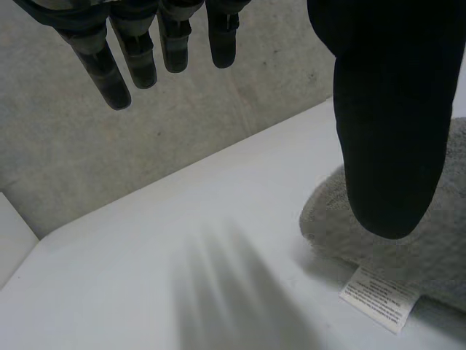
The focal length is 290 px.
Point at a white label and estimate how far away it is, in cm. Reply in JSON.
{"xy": [378, 295], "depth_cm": 18.8}
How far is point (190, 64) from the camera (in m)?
0.662
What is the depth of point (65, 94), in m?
0.608
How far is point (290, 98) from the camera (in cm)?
74.9
